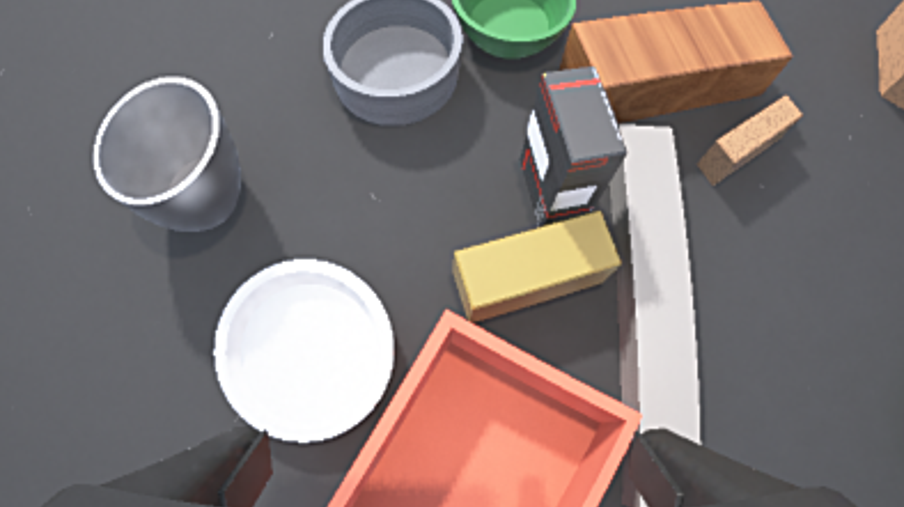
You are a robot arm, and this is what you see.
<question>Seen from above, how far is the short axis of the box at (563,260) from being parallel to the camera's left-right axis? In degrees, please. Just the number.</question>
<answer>71</answer>
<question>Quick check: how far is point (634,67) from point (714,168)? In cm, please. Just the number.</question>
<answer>6.0</answer>
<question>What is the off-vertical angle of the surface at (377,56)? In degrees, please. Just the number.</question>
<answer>90</answer>
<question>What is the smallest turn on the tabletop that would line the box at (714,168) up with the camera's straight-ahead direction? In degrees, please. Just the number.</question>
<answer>57</answer>
